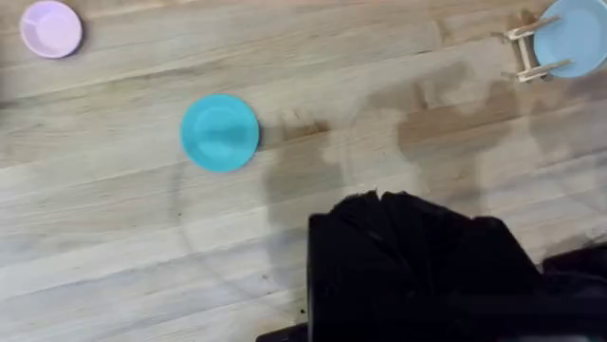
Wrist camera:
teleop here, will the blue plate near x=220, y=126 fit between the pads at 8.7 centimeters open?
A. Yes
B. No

B.

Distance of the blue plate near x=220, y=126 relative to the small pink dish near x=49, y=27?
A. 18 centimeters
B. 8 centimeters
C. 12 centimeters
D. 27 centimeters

D.

